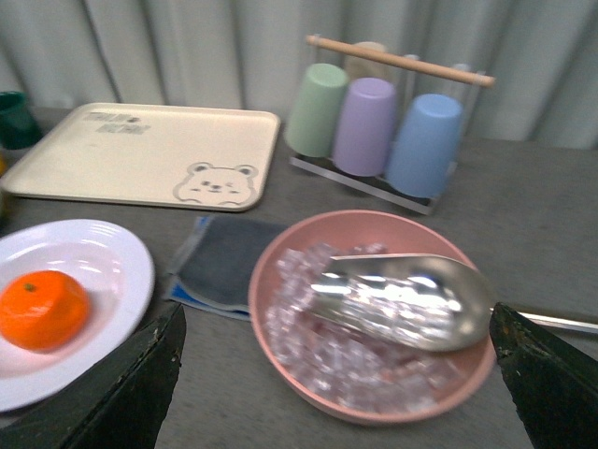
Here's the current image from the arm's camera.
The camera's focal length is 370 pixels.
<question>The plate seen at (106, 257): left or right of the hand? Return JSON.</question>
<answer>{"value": "left"}</answer>
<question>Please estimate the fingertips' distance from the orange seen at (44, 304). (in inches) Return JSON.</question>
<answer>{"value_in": 14}</answer>
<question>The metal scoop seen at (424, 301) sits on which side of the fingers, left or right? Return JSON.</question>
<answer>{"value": "right"}</answer>
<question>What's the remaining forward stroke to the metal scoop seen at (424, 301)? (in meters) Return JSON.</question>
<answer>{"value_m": 0.16}</answer>
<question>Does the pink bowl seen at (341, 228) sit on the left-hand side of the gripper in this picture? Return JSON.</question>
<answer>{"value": false}</answer>
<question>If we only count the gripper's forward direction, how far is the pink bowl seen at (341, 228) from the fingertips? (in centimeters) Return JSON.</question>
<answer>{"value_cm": 26}</answer>
